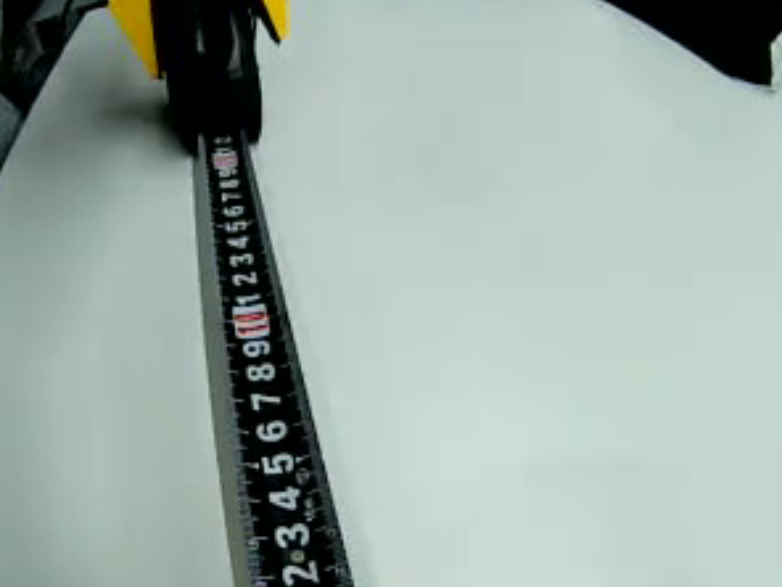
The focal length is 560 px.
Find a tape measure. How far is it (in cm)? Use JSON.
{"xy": [286, 524], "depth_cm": 13.5}
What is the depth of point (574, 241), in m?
0.21
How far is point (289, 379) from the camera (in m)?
0.16
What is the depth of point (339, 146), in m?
0.26
